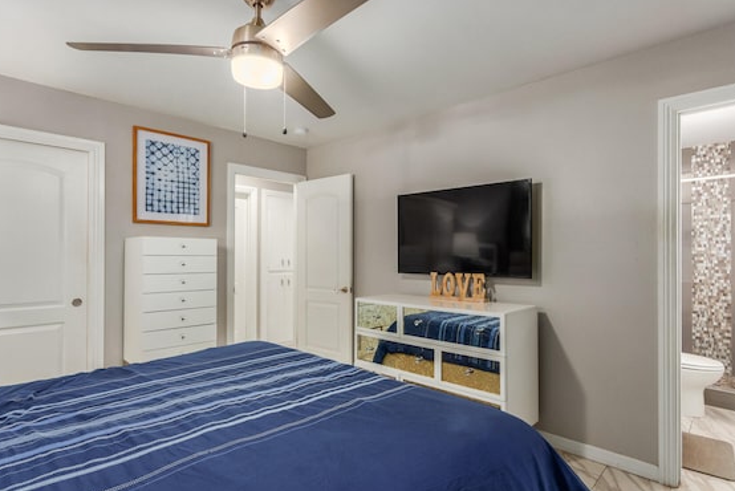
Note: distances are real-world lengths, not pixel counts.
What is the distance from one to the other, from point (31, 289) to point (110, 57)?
1613mm

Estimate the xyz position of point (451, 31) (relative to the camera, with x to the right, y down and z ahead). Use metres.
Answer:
(0.44, -1.11, 2.16)

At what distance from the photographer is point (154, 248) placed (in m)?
2.94

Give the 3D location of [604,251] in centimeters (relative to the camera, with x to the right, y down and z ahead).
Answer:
(142, 4, 250)

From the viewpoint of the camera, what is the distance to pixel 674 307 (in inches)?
88.7

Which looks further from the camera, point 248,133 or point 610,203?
point 248,133

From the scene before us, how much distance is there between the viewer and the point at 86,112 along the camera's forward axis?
2.97 metres

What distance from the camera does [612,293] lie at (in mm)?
2474

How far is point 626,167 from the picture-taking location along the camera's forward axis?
7.97 feet

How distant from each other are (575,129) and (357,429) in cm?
234

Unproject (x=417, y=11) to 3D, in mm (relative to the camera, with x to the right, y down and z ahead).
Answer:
(234, -1109, 1974)

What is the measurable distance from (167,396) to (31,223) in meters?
2.13

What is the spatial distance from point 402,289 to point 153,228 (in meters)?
2.10

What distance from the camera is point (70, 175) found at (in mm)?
2900

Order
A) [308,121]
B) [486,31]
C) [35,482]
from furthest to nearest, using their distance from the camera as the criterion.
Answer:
1. [308,121]
2. [486,31]
3. [35,482]

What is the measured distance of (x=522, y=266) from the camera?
2.75 meters

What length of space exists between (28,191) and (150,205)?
2.50 ft

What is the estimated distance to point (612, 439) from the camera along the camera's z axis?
2465mm

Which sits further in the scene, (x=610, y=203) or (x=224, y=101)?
(x=224, y=101)

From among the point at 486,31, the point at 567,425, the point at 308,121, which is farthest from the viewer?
the point at 308,121

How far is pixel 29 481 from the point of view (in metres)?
0.89

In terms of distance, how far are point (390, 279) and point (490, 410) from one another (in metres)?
2.29

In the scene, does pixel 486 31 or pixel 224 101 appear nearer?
pixel 486 31
